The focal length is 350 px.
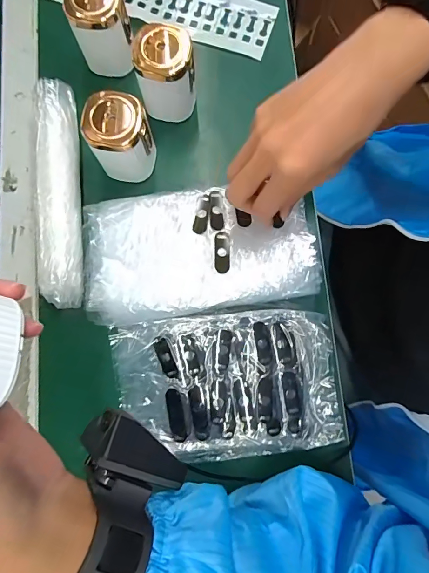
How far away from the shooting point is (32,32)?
1.383ft

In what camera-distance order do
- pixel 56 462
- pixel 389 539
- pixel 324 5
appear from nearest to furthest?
pixel 56 462, pixel 389 539, pixel 324 5

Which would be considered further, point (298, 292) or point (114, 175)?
point (114, 175)

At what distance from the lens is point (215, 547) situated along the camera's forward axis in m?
0.195

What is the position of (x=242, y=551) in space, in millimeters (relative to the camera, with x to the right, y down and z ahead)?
(17, 164, 219)

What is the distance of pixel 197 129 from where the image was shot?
1.310 ft

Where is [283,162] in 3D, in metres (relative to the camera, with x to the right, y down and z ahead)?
(0.050, -0.089, 0.255)

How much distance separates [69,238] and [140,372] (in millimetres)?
145

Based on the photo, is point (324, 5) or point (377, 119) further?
point (324, 5)

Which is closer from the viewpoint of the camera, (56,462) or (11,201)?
(56,462)

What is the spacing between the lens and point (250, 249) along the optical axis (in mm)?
342

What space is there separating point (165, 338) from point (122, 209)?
0.439 feet

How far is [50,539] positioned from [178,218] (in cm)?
26.4

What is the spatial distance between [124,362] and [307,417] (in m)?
0.182

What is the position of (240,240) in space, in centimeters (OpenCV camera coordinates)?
(2.5, -4.5, 34.3)

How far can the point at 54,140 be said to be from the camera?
34.6 centimetres

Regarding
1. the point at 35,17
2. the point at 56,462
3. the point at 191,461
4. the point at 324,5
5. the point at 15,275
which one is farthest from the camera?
the point at 324,5

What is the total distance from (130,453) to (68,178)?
26.3 cm

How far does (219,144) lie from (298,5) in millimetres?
886

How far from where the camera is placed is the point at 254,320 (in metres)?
0.341

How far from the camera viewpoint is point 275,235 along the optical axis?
0.347m

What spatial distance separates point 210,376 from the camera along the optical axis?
336 millimetres

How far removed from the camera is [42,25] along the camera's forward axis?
426mm
